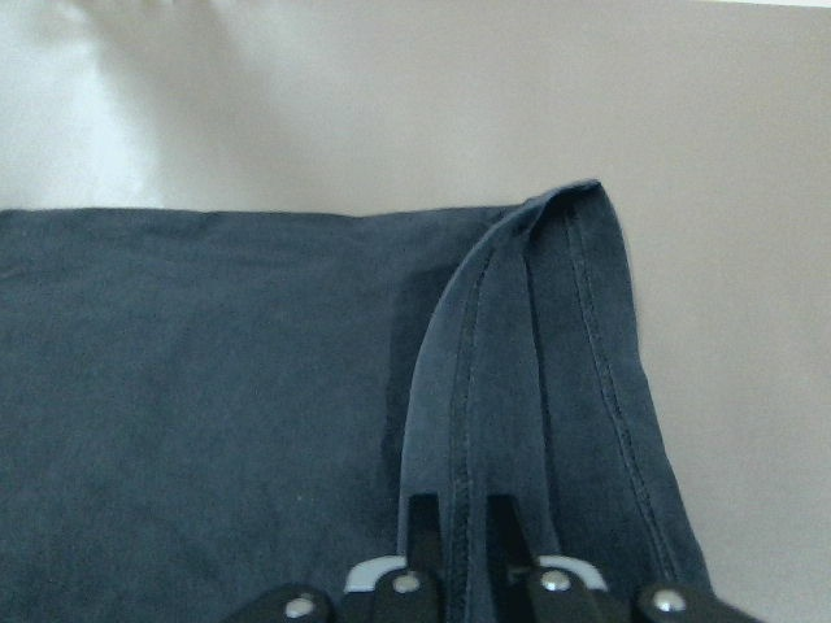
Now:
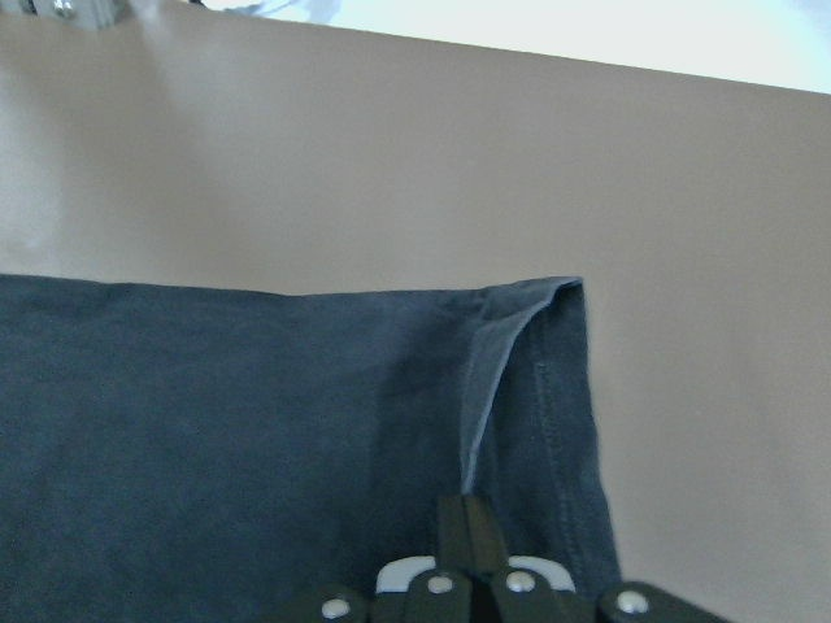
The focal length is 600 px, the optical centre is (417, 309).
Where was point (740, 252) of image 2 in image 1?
[771, 162]
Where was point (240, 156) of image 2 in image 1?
[305, 101]
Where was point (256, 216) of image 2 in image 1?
[323, 151]
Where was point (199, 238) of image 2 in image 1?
[276, 172]
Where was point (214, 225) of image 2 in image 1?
[288, 160]
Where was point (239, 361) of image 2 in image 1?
[320, 267]
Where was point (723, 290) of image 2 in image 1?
[754, 197]
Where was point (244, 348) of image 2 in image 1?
[323, 257]
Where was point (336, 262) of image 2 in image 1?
[396, 187]
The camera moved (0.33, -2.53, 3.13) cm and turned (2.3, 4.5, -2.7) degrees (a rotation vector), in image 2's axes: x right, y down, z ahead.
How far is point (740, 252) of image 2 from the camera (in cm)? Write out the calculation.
In image 1: (771, 162)
Lens distortion: small
Corrected for the turn = (771, 162) rotated by (-2.3, -4.5, 2.7) degrees = (713, 208)
Parallax in y = 208 − 252 = -44 px
Pixels from centre = 208 − 309 = -101 px
Depth = (focal length × move down − pixels from centre × move ahead) / parallax = (600 × (-2.53) − (-101) × 3.13) / (-44) = (-1518 − (-316.13)) / (-44) = -1201.87 / (-44) = 27.3 cm
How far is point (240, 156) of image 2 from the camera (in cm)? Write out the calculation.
In image 1: (305, 101)
Lens distortion: small
Corrected for the turn = (305, 101) rotated by (-2.3, -4.5, 2.7) degrees = (267, 118)
Parallax in y = 118 − 156 = -38 px
Pixels from centre = 118 − 309 = -191 px
Depth = (focal length × move down − pixels from centre × move ahead) / parallax = (600 × (-2.53) − (-191) × 3.13) / (-38) = (-1518 − (-597.83)) / (-38) = -920.17 / (-38) = 24.2 cm
